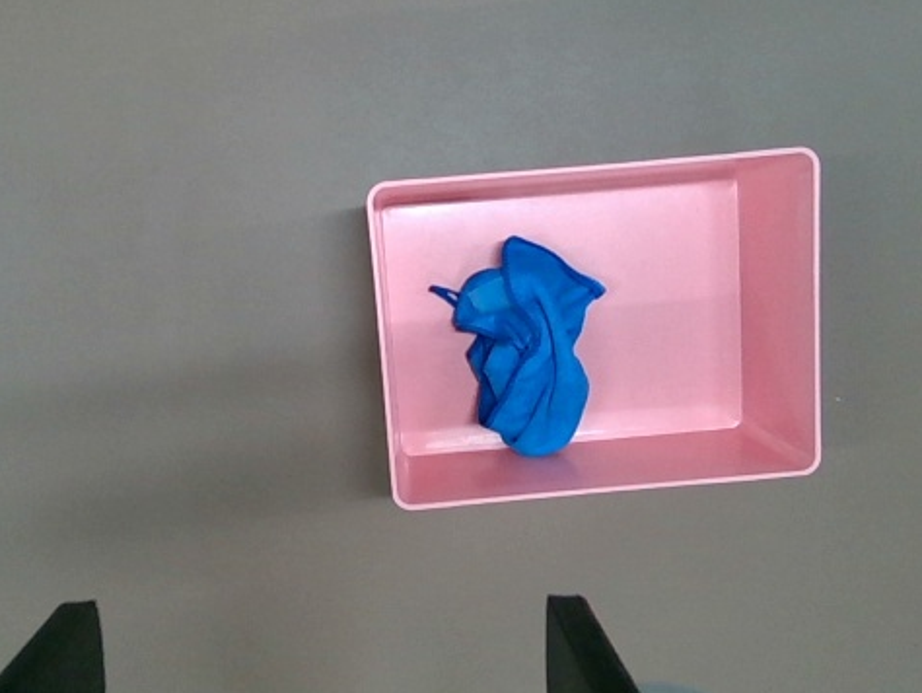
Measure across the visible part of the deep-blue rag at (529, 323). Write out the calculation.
Actual span ≈ 16.5 cm
Opposite edges: (502, 248), (572, 436)
Span in the image = sqrt((572 - 502)^2 + (436 - 248)^2) = 201 px
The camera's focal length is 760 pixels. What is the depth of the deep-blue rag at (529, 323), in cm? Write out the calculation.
Depth = focal length * actual span / span in the image = 760 * 16.5 / 201 = 62.4 cm
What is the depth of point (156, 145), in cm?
62.2
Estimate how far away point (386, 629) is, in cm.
68.1
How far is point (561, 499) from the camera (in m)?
0.661
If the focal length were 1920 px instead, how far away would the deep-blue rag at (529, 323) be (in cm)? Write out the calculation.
Depth = focal length * actual span / span in the image = 1920 * 16.5 / 201 = 157.6 cm
